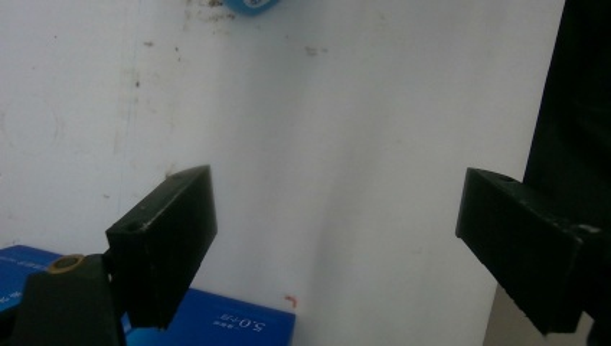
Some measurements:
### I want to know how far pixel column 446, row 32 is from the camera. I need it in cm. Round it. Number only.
22

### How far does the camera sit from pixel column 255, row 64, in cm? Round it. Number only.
23

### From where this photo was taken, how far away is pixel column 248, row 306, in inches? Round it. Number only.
9

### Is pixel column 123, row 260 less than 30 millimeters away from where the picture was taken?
nope

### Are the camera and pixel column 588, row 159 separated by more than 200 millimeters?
yep

